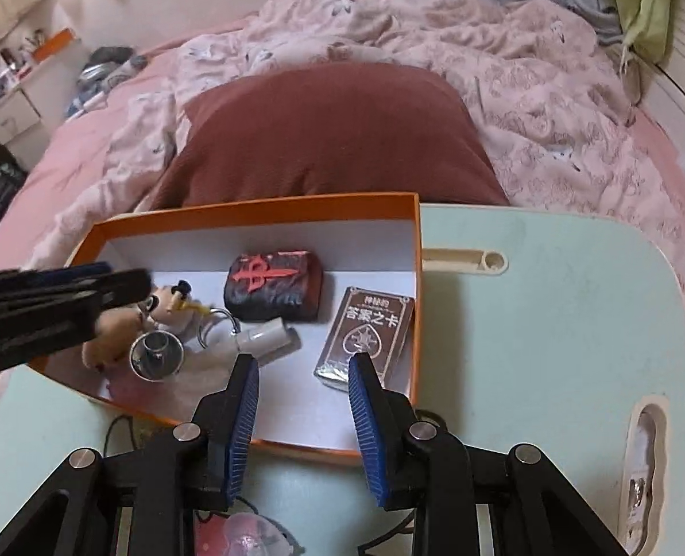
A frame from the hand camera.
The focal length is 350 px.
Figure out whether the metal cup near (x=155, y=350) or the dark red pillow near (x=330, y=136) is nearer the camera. The metal cup
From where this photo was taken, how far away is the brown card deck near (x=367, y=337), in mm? 182 millimeters
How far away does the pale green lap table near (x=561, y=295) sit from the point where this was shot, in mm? 196 millimeters
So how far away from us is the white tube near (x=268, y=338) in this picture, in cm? 20.4 centimeters
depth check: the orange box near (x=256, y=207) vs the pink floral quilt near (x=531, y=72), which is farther The pink floral quilt
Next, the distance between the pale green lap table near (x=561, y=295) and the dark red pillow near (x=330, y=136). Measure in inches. 7.9 inches
